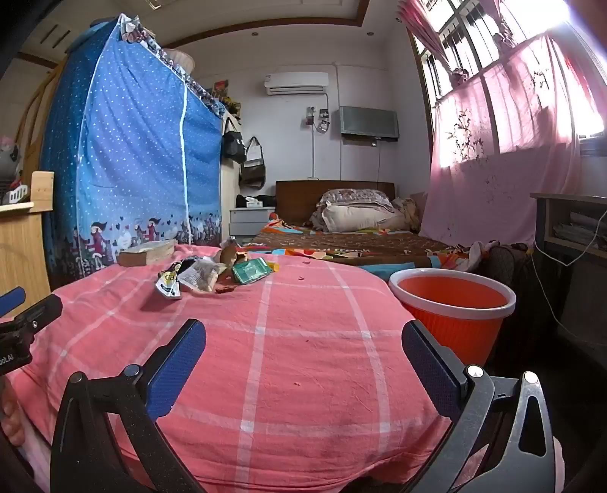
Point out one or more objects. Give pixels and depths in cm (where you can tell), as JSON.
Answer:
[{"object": "bed", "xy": [341, 235]}, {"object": "cable", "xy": [566, 265]}, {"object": "wrapper", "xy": [189, 278], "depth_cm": 31.3}, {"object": "cloth", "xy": [296, 360], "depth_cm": 19.2}]

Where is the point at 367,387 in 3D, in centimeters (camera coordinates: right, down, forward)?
(5.6, 11.1, 16.6)

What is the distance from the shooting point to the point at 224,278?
0.33 meters

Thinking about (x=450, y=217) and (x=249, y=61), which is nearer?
(x=450, y=217)

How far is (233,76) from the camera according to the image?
2.46 metres

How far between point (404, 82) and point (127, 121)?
8.857ft

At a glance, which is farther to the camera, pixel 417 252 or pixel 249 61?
pixel 249 61

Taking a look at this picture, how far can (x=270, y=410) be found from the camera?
0.15 metres

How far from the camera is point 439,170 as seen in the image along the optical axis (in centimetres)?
158.4

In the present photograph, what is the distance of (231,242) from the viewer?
0.36 m

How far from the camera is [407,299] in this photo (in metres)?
0.34

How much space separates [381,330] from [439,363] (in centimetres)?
17.1

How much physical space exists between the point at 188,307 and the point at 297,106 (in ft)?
9.81

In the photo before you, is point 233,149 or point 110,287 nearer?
point 110,287

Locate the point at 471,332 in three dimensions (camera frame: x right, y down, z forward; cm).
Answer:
(25.8, 12.0, 26.9)

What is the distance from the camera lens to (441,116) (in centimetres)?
146.3

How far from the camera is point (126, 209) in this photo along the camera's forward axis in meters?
0.80

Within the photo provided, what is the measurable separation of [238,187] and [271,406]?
2761mm
